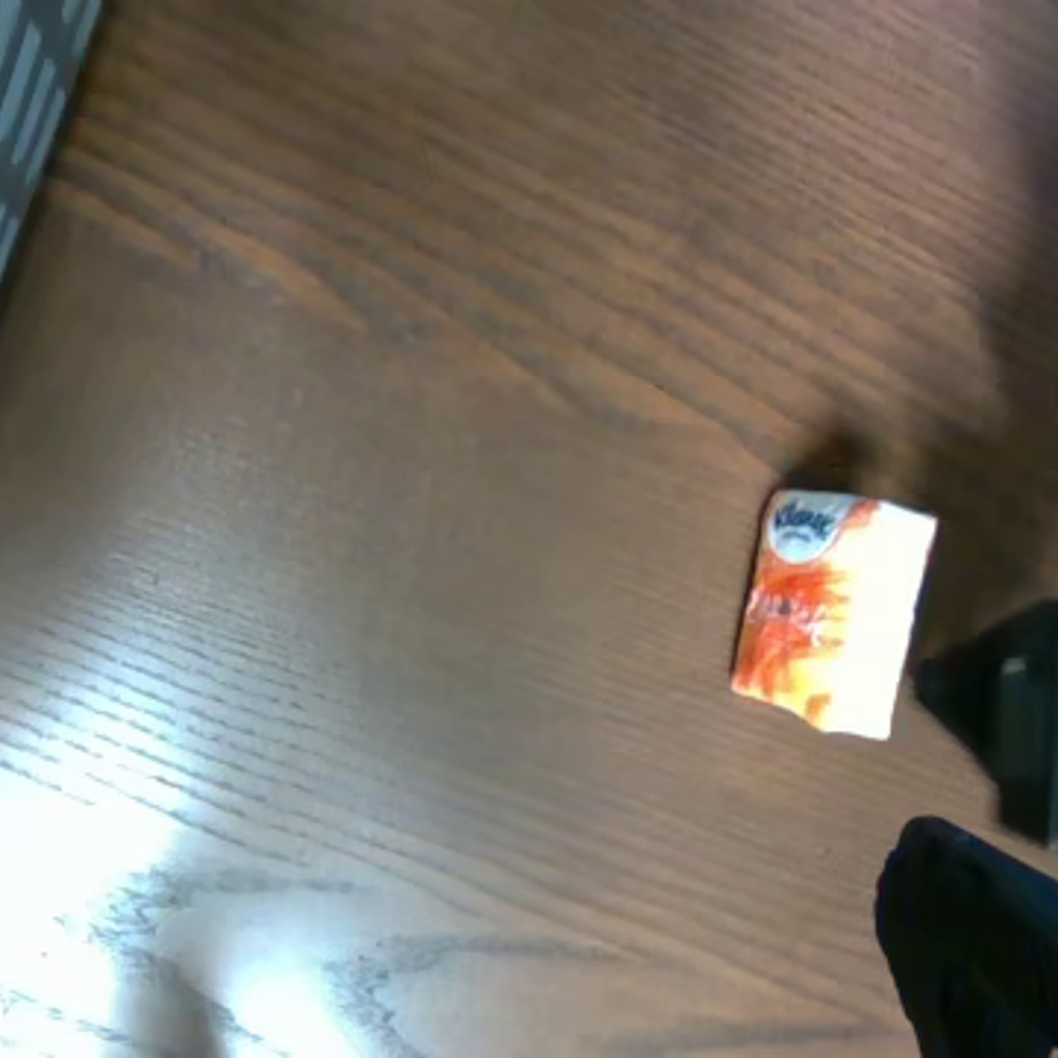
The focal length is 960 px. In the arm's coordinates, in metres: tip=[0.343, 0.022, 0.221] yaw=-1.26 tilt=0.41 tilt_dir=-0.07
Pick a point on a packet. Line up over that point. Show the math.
Packet: pixel (841, 559)
Where the gripper would land: (308, 580)
Offset right in the picture: about 0.170 m
Offset up in the picture: about 0.010 m
Picture right, in the arm's axes = (cos(yaw), sin(yaw)) = (cos(-1.26), sin(-1.26)) = (0.306, -0.952)
Picture up, in the arm's axes = (-sin(yaw), cos(yaw)) = (0.952, 0.306)
Move = offset right * picture right + offset up * picture up = 0.170 * (0.306, -0.952) + 0.010 * (0.952, 0.306) = (0.062, -0.159) m
New position = tip + move = (0.343, 0.022) + (0.062, -0.159) = (0.405, -0.137) m
Distance to move = sqrt(0.062^2 + (-0.159)^2) = 0.171 m
Lined up before moving (within 0.02 m)? 0.171 >= 0.02, so no
